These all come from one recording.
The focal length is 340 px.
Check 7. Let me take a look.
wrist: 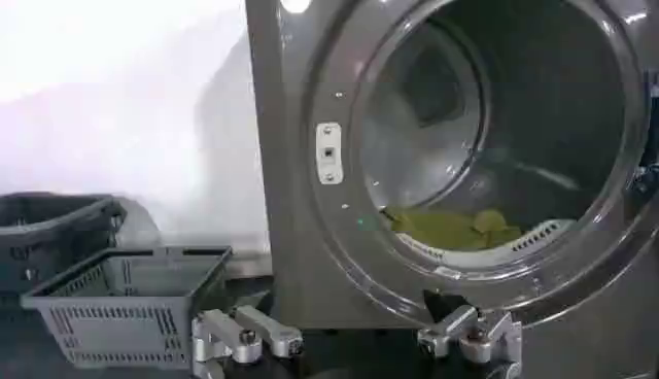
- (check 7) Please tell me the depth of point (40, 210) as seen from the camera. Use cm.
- 67.9 cm.
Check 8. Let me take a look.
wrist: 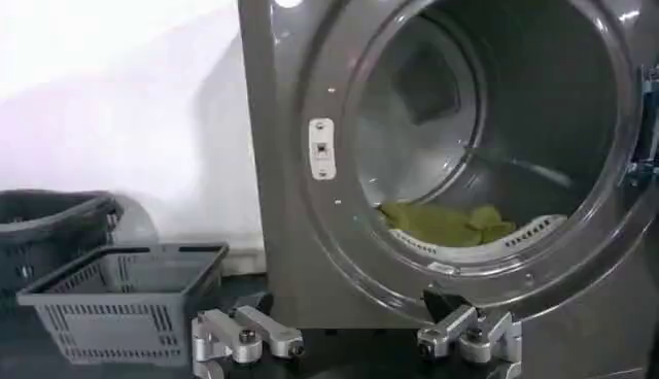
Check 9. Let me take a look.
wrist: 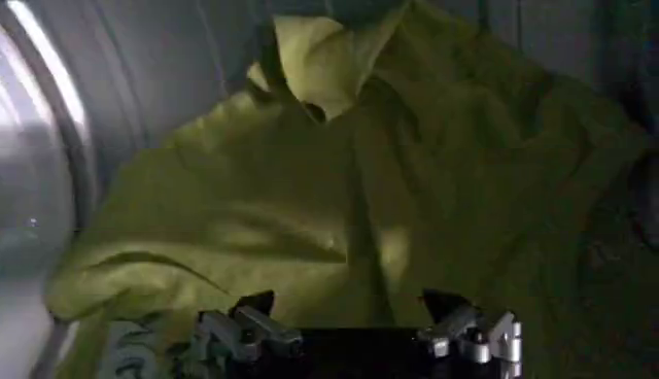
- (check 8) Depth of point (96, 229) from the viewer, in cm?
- 68.4 cm.
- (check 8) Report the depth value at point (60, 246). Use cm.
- 62.6 cm.
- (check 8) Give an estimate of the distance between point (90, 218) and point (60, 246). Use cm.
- 6.7 cm.
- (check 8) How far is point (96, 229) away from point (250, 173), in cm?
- 33.2 cm.
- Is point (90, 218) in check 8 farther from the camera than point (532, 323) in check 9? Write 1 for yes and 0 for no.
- 1
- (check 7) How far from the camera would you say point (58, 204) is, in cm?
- 67.7 cm.
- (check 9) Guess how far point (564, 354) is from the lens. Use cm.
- 23.7 cm.
